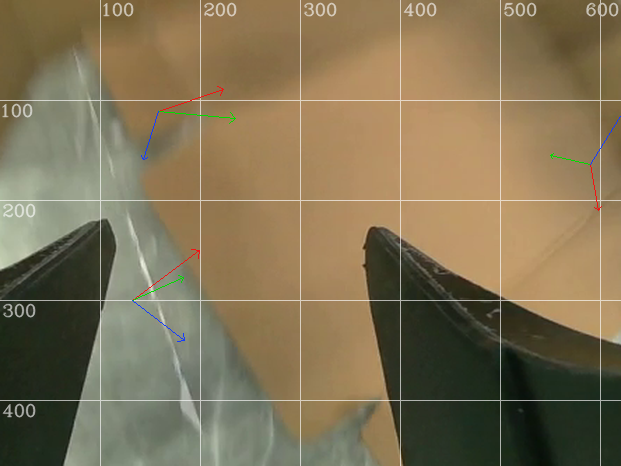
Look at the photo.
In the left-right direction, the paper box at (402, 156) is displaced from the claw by 9.4 cm right.
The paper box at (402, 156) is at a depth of 34.2 cm.
